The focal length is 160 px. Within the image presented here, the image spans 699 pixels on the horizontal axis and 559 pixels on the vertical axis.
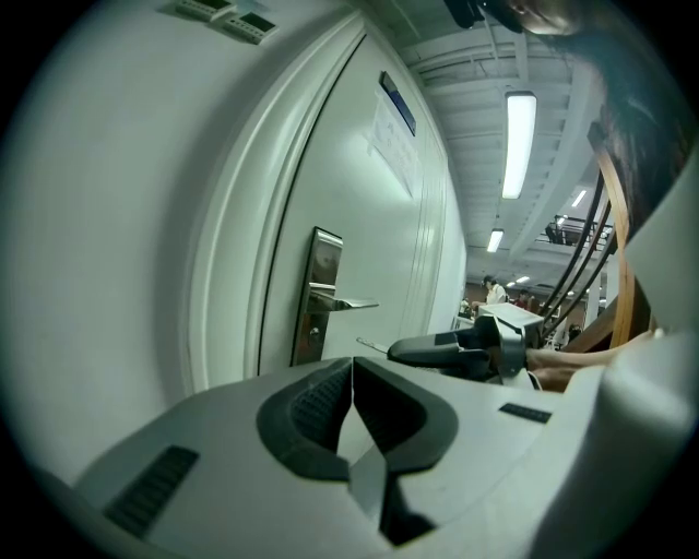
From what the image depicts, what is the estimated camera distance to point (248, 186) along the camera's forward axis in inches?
6.87

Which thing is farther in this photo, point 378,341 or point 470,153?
point 470,153

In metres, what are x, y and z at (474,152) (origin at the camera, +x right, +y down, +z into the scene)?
(1.296, -1.316, 1.223)

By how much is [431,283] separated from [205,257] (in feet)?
3.397

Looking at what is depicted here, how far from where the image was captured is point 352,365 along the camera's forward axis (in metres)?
0.099

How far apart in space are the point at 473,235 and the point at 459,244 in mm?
1783

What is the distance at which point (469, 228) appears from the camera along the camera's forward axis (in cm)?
289.5

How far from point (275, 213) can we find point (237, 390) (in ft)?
0.758

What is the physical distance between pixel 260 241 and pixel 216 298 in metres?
0.096

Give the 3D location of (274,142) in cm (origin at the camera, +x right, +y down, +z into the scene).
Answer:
(-10.9, -19.6, 18.6)

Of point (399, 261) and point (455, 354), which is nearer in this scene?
point (455, 354)

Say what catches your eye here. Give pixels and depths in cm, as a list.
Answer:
- lock plate (318, 296): 29.5 cm

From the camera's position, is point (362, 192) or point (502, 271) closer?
point (362, 192)

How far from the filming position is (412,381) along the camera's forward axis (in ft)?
0.228

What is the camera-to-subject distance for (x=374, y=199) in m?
0.402

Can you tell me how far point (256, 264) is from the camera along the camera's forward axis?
21.3cm

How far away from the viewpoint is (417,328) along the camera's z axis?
2.837ft

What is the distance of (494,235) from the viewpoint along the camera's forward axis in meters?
2.210
